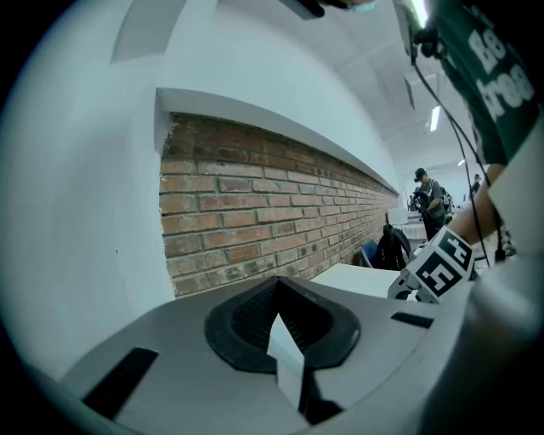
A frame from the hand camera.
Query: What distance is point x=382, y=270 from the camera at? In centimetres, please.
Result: It's roughly 49 centimetres from the lens.
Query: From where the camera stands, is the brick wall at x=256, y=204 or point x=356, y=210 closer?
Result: The brick wall at x=256, y=204 is nearer the lens.
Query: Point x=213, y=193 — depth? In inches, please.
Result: Somewhere near 15 inches.
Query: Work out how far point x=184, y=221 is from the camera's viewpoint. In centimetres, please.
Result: Point x=184, y=221 sits about 33 centimetres away.
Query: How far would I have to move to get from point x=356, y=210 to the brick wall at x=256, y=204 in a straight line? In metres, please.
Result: My estimate is 0.89 metres.
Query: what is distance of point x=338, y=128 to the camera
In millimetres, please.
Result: Looks like 641 millimetres.
